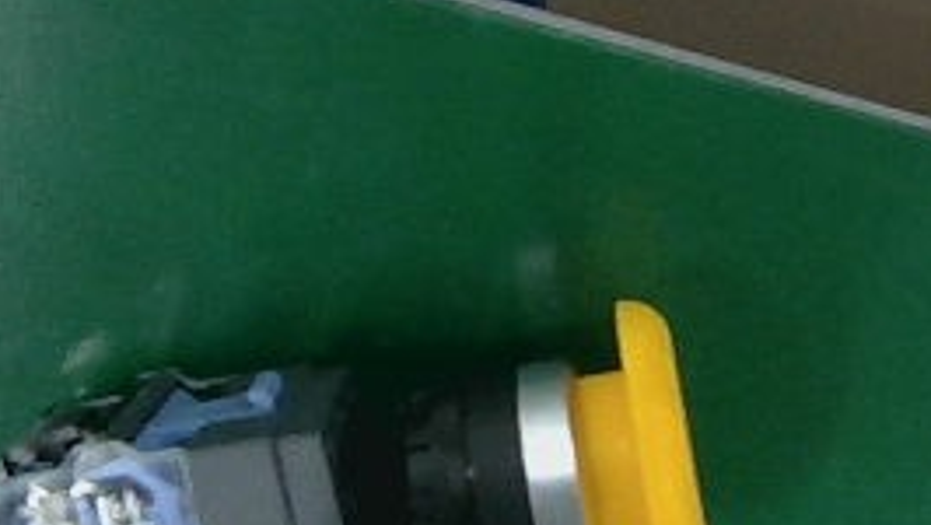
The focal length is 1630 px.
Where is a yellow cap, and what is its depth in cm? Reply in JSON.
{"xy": [631, 432], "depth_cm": 17.0}
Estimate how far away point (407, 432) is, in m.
0.175
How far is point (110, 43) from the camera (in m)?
0.189
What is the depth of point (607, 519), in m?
0.171
